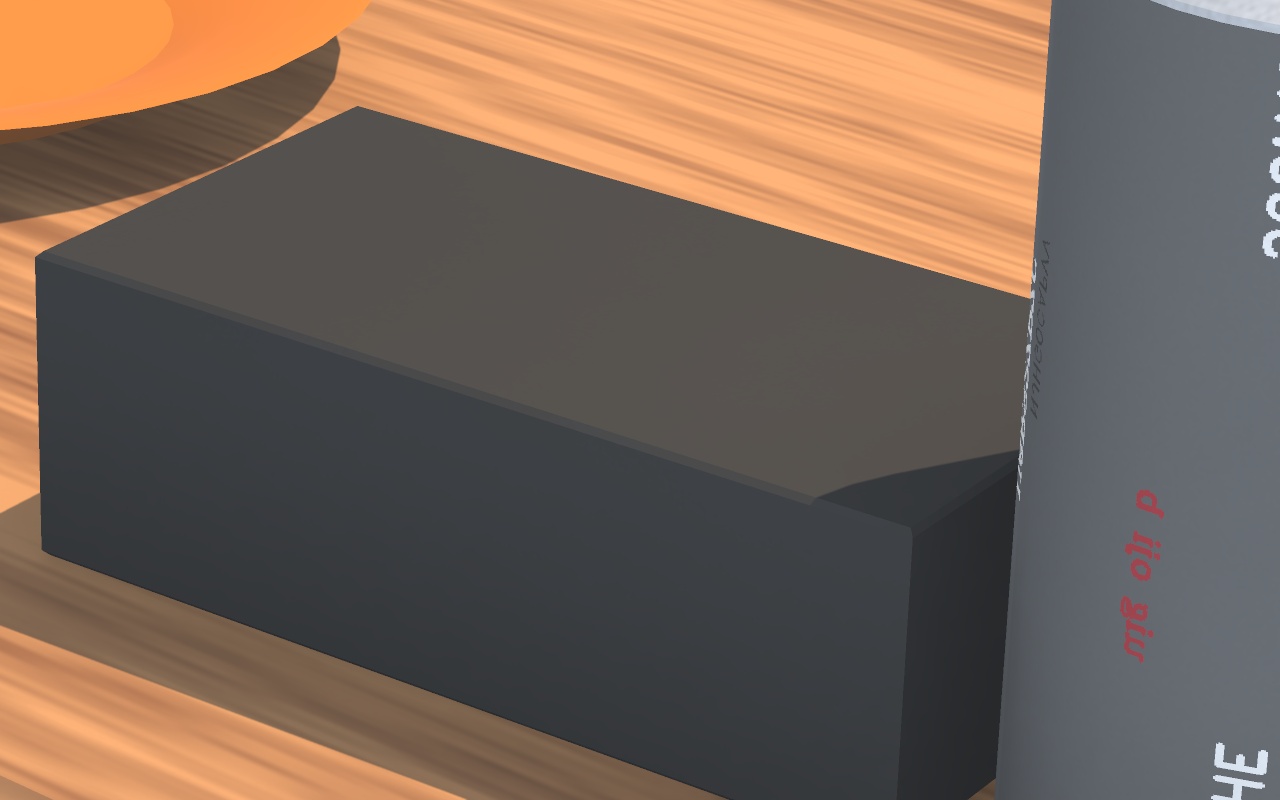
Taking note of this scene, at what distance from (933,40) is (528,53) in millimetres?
71

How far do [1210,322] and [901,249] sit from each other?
23.2 cm

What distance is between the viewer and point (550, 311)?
608 millimetres

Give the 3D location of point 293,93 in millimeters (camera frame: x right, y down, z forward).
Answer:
(-58, -51, 797)

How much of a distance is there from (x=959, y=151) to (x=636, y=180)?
0.182 ft

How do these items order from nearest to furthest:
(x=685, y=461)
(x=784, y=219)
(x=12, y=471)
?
1. (x=685, y=461)
2. (x=12, y=471)
3. (x=784, y=219)

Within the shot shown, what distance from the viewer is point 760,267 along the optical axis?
0.62 meters

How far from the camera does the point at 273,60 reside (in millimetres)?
766

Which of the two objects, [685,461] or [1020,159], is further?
[1020,159]

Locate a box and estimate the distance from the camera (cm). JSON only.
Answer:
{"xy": [553, 454], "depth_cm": 58.1}

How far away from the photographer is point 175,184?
75.9cm

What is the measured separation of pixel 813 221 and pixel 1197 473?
23.8 cm

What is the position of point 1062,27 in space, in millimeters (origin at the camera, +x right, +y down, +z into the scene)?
(46, -41, 523)

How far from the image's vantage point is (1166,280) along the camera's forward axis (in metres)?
0.51

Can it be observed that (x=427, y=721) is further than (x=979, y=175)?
No

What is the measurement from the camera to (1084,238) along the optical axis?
523 millimetres

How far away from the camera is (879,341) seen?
1.976 ft

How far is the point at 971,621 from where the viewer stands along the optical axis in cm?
57.2
